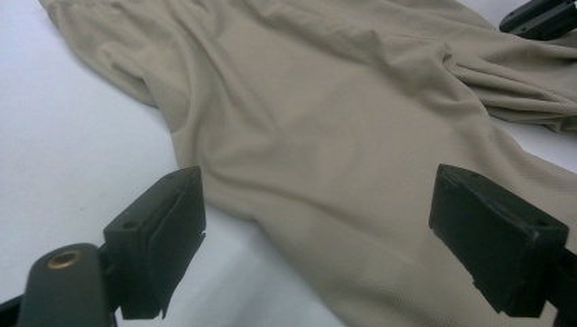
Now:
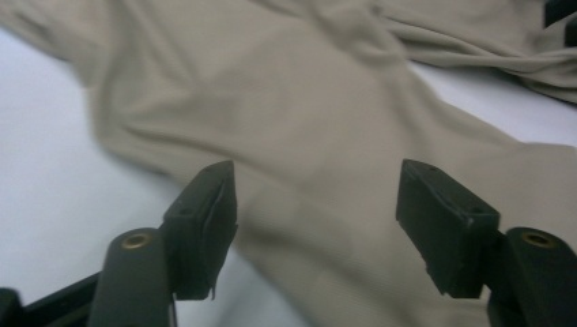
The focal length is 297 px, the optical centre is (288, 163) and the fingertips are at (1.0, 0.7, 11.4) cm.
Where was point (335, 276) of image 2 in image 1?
out of view
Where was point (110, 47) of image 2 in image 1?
[196, 95]
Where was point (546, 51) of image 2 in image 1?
out of view
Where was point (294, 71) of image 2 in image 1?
[367, 118]
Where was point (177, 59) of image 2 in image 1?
[256, 106]
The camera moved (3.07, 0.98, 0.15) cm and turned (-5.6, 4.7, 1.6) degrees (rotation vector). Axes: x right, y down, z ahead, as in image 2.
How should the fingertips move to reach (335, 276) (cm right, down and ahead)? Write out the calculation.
Same point in image 1: out of view, so can't triangulate
Estimated depth: about 12.9 cm
Right of the camera = (x - centre x) * depth / focal length = (335 - 288) * 12.9 / 297 = 2.0 cm
Down from the camera = (y - centre y) * depth / focal length = (276 - 163) * 12.9 / 297 = 4.9 cm
Offset = (right, down, depth) - fingertips = (2.0, 4.9, 12.9) - (1.0, 0.7, 11.4) = (1.0, 4.2, 1.5) cm
Between the fingers? no
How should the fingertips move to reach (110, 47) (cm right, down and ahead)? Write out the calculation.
Same point in image 1: (196, 95)
Lens distortion: small
Without the rotation = (196, 95) rotated by (5.6, -4.7, -1.6) degrees = (163, 64)
Parallax in x = 163 - 110 = 53 px
Pixels from centre = 163 - 288 = -125 px
Depth = (focal length * move right - pixels from centre * move ahead) / parallax = (297 * 3.07 - (-125) * 0.15) / 53 = (911.79 - (-18.75)) / 53 = 930.54 / 53 = 17.6 cm
Right of the camera: about -10.7 cm
Down from the camera: about -7.0 cm
Offset = (right, down, depth) - fingertips = (-10.7, -7.0, 17.6) - (1.0, 0.7, 11.4) = (-11.7, -7.7, 6.2) cm
Between the fingers? no
